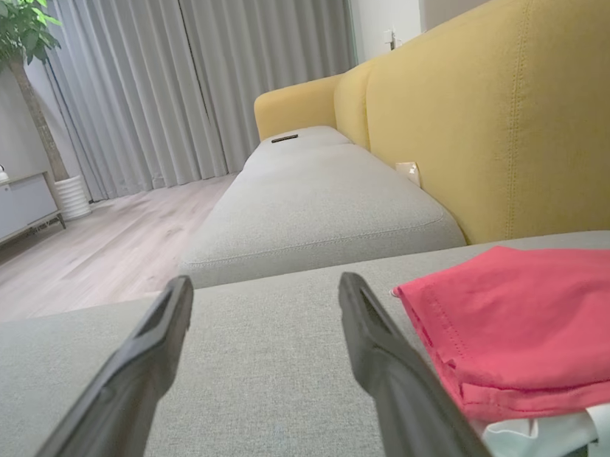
**Question:** Between the point at (532, 138) and the garment at (570, 323), how far is it?
**Answer:** 42.4 cm

**Question:** What distance separates the point at (92, 37) from the point at (3, 17)?
**Answer:** 97.9 cm

**Question:** Would you say the point at (532, 138) lies more than 40 cm from where the camera is? Answer yes or no.
**Answer:** yes

**Question:** Depth comparison between the point at (49, 165) and the point at (200, 407): which is farther?
**Answer:** the point at (49, 165)

**Question:** For the point at (92, 37) and the garment at (570, 323), whose distance to the camera is larger?
**Answer:** the point at (92, 37)

**Question:** Identify whichever of the point at (275, 332) and the point at (246, 441) lies farther from the camera.
**Answer:** the point at (275, 332)

**Question:** Depth reading at the point at (3, 17)?
**Answer:** 252.5 cm

**Question:** Checking: how far is the point at (275, 332) from the point at (49, 165)?
**Answer:** 377.2 cm

